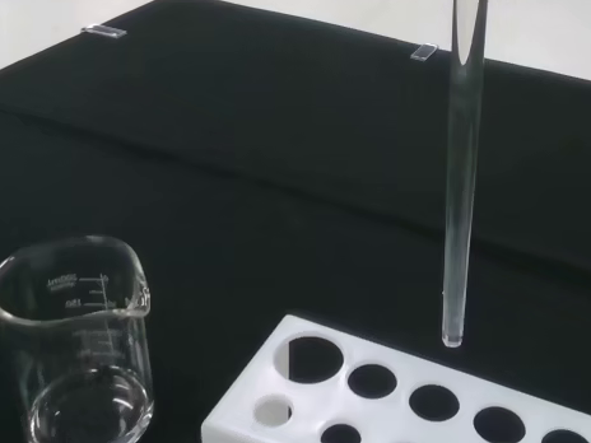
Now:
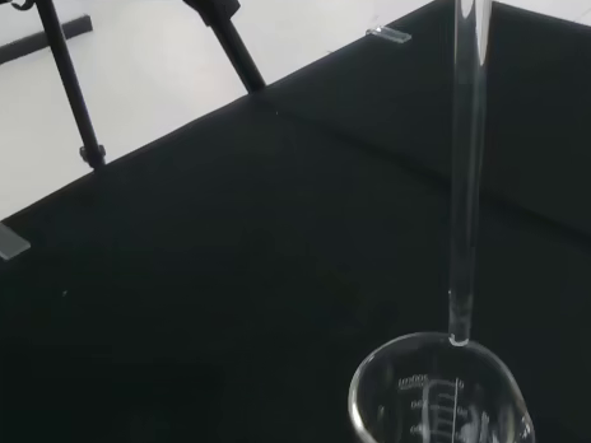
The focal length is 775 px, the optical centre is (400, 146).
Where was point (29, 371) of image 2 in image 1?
out of view
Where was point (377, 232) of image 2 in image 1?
[74, 196]
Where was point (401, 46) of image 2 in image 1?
[115, 40]
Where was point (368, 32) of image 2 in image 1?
[83, 30]
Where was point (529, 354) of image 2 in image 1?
[205, 273]
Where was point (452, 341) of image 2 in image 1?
[91, 240]
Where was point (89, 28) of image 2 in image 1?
out of view
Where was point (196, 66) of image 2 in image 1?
out of view
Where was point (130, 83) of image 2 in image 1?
out of view
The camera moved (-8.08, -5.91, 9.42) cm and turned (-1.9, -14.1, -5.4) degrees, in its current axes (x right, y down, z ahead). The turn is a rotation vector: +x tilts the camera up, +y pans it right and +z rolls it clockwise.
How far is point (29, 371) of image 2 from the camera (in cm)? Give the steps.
In image 1: out of view, so can't triangulate
Depth ~ 43.3 cm
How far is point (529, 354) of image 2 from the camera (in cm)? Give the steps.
In image 1: (205, 273)
Lens distortion: small
With the camera's turn undone = (205, 273) rotated by (1.9, 14.1, 5.4) degrees = (390, 234)
Shift in x = 390 - 529 = -139 px
Pixels from centre = 390 - 400 = -10 px
Depth = (focal length * move right - pixels from centre * move ahead) / shift = (775 * (-8.08) - (-10) * 9.42) / (-139) = (-6262 - (-94.2)) / (-139) = -6167.8 / (-139) = 44.4 cm
